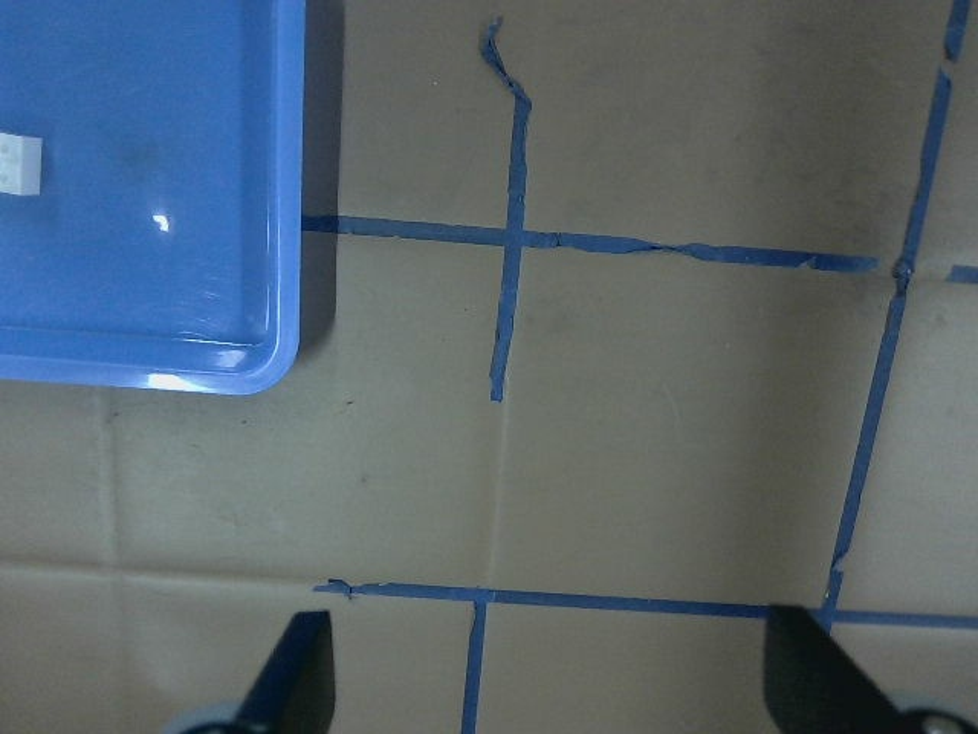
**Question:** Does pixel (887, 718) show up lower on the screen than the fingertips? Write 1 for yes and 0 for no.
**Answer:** 1.

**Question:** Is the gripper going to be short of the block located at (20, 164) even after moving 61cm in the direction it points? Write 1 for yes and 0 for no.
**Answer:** 0

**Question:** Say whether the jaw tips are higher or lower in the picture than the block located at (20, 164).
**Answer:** In the picture, the jaw tips appear lower than the block located at (20, 164).

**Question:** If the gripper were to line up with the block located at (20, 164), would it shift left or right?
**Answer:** From what I can see, left.

